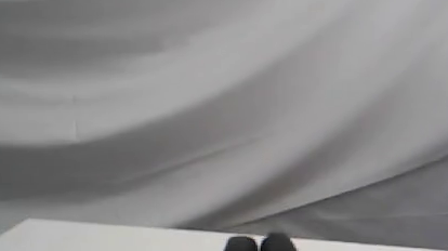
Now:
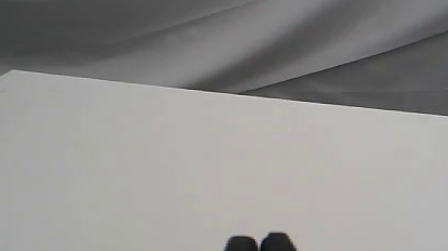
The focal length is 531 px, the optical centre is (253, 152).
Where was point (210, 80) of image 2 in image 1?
[216, 212]
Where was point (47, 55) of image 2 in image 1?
[59, 195]
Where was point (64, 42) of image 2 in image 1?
[76, 183]
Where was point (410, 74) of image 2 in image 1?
[409, 200]
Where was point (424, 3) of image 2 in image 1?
[416, 135]
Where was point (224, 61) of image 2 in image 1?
[229, 193]
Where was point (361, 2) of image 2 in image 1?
[356, 136]
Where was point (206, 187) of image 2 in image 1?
out of view
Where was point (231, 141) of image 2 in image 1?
out of view
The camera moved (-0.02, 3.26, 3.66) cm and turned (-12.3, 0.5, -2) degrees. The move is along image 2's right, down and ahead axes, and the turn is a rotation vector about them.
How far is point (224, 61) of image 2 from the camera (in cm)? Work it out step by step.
In image 1: (229, 193)
Lens distortion: small
With the camera's turn undone = (229, 193) rotated by (12.3, -0.5, 2) degrees = (225, 78)
Disparity in y = 78 - 61 = 17 px
Pixels from centre = 78 - 152 = -74 px
Depth = (focal length * move down - pixels from centre * move ahead) / disparity = (531 * 3.26 - (-74) * 3.66) / 17 = (1731.06 - (-270.84)) / 17 = 2001.9 / 17 = 117.8 cm
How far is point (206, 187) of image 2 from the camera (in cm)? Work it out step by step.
In image 1: out of view, so can't triangulate
Depth by eye ≈ 50.2 cm
